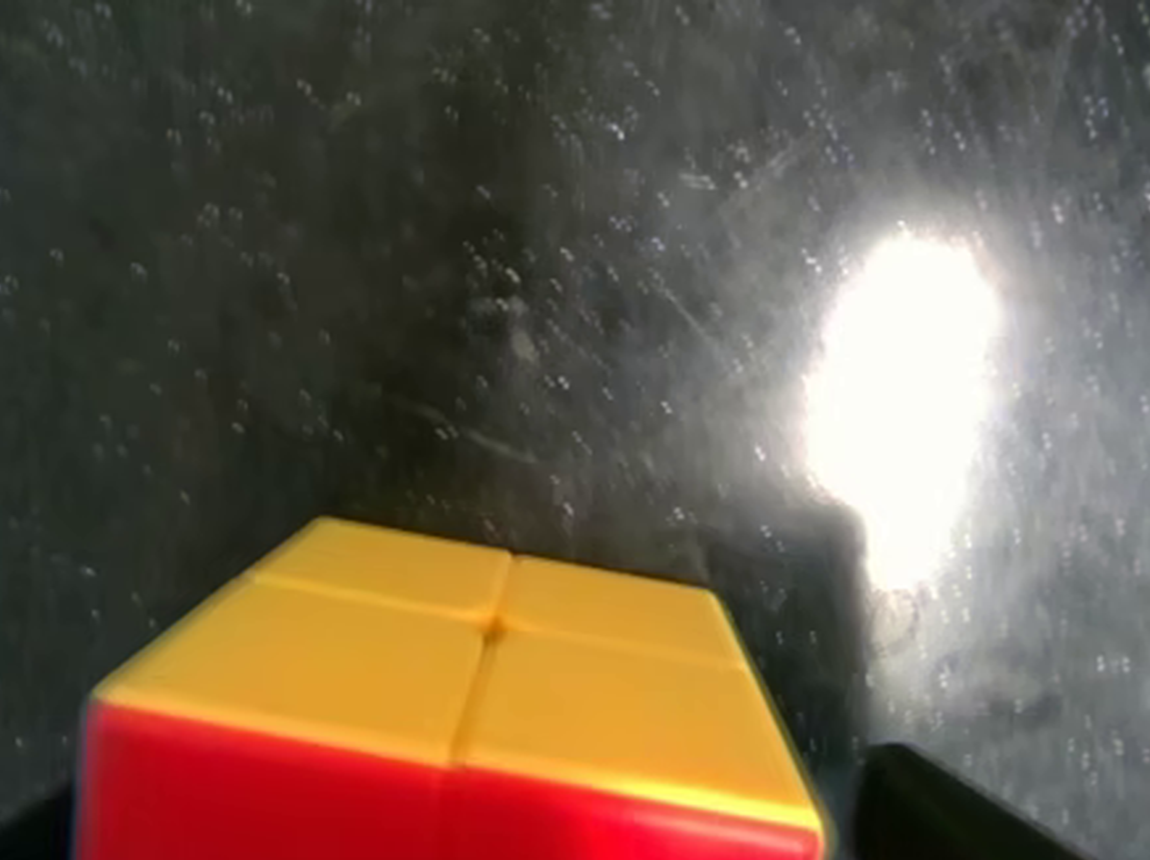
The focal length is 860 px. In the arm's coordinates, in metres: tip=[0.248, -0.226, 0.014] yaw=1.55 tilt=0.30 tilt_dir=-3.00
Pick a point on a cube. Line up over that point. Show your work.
Cube: pixel (464, 664)
Spot straight below the gripper: (553, 698)
Gap right in the image ≈ -0.006 m
Gap up in the image ≈ 0.019 m
Image right, in the arm's axes = (cos(yaw), sin(yaw)) = (cos(1.55), sin(1.55)) = (0.021, 1.000)
Image up, in the arm's axes = (-sin(yaw), cos(yaw)) = (-1.000, 0.021)
Move = gap right · image right + gap up · image up = -0.006 · (0.021, 1.000) + 0.019 · (-1.000, 0.021) = (-0.019, -0.006) m
Goal = tip + move = (0.248, -0.226) + (-0.019, -0.006) = (0.229, -0.232) m
Distance to move = √((-0.019)² + (-0.006)²) = 0.01992 m
Already lined up (within 0.02 m)? 0.01992 < 0.02, so yes
